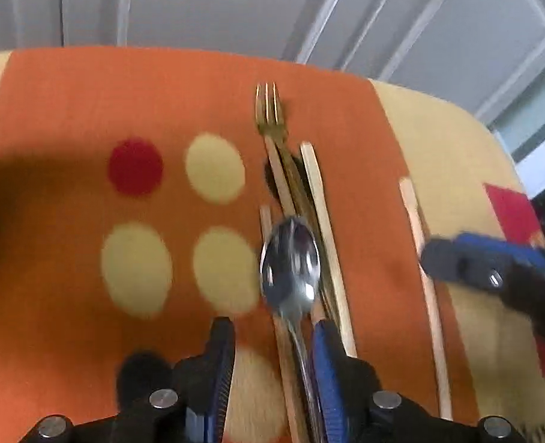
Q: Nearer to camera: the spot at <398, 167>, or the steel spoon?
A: The steel spoon
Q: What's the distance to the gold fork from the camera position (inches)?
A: Roughly 8.5 in
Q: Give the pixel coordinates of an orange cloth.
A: <67, 222>
